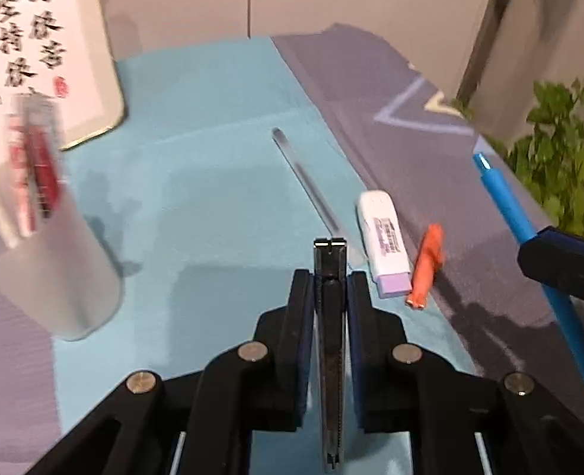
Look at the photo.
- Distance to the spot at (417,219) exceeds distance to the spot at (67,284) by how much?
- 10.0 cm.
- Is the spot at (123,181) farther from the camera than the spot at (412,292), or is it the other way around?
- The spot at (123,181).
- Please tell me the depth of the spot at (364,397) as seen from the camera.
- 7.4 cm.
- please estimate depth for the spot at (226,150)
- 30.1 cm.
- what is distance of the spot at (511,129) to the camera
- 77.9 cm.
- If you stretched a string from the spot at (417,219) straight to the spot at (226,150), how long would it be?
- 16.8 cm.
